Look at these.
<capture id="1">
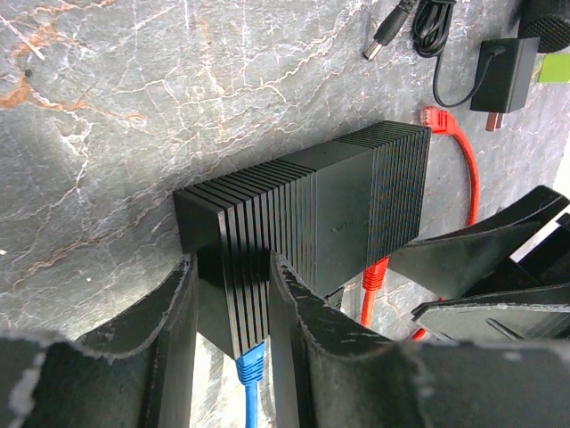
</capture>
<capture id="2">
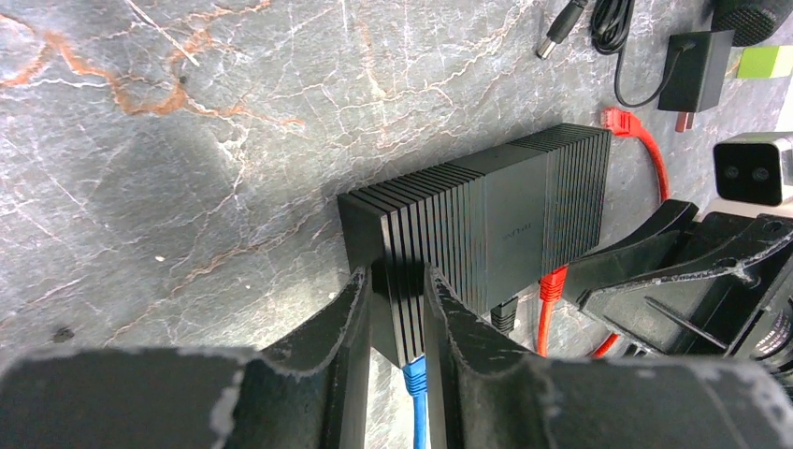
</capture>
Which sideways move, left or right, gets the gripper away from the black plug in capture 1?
left
